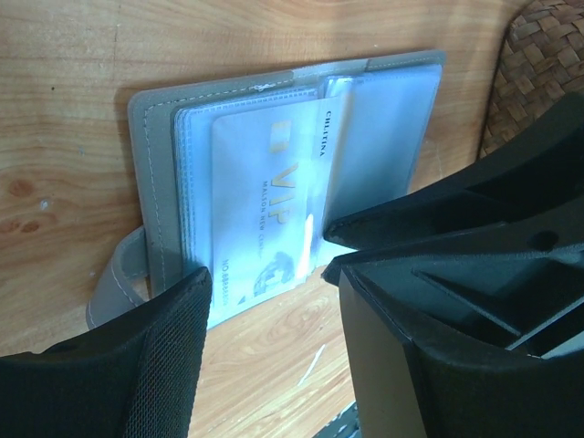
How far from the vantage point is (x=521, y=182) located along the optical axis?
0.170 meters

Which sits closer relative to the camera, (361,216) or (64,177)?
(64,177)

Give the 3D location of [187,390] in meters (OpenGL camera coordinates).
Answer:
(-0.031, -0.050, -0.113)

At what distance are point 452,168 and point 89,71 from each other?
253mm

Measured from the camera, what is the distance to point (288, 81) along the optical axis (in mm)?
137

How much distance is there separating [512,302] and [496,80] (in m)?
0.166

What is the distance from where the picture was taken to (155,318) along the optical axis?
9.1 centimetres

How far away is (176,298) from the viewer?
10.5 cm

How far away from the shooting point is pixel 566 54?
9.07 inches

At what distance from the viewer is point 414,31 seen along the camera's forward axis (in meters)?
0.184

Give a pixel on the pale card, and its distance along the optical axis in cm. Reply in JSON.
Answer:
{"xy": [264, 211], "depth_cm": 15.0}

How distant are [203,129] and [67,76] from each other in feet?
0.124

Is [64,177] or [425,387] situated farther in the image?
[64,177]

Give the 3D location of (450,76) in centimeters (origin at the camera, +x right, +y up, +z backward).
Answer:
(8.9, 8.0, -22.5)

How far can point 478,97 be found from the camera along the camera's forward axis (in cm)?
26.5

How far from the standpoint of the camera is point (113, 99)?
4.02 inches

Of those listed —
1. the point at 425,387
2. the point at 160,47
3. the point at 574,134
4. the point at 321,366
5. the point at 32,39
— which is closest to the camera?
the point at 425,387

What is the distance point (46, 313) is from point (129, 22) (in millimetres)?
86
